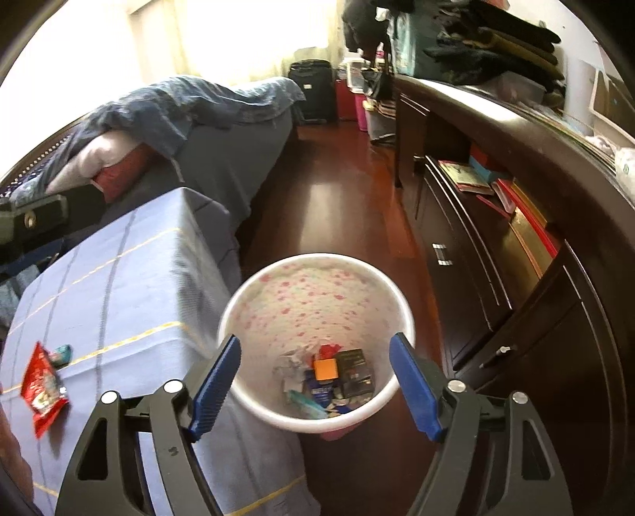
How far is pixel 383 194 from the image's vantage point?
47.72 inches

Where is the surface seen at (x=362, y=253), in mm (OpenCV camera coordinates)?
(193, -77, 942)

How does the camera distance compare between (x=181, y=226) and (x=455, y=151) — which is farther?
(x=455, y=151)

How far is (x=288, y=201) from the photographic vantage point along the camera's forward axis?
1.246 meters

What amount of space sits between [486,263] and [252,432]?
0.467m

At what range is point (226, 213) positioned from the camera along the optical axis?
537 millimetres

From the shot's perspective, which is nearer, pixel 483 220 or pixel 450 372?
pixel 483 220

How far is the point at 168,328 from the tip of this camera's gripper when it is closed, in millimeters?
134

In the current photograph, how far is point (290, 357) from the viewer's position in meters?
0.423

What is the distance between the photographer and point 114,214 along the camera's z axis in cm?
42.1

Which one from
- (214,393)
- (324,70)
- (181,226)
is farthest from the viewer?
(324,70)

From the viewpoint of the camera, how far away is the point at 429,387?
6.9cm

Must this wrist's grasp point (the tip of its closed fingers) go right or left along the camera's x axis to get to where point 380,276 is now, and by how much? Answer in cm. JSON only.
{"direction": "right", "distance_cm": 8.1}

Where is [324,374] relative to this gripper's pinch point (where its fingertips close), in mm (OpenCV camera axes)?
(17, 137, 263)

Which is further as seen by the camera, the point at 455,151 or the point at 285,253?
the point at 285,253

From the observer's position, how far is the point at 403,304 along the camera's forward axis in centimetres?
25.9

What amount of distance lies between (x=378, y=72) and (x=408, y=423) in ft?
5.843

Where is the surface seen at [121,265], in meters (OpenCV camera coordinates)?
(-0.254, -0.010, 0.248)

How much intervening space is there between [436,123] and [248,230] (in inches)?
35.77

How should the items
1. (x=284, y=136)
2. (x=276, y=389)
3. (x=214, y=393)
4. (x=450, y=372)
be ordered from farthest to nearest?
(x=284, y=136)
(x=450, y=372)
(x=276, y=389)
(x=214, y=393)

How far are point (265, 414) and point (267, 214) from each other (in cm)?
109.1

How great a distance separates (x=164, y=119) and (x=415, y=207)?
88.7 cm

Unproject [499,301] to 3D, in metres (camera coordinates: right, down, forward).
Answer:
(0.324, 0.050, 0.331)

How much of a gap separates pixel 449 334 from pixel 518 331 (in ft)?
1.016

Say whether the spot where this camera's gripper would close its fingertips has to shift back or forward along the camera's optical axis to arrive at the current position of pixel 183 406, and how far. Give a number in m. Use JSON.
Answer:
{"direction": "back", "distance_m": 0.068}

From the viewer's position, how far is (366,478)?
1.369ft

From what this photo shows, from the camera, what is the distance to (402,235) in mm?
986
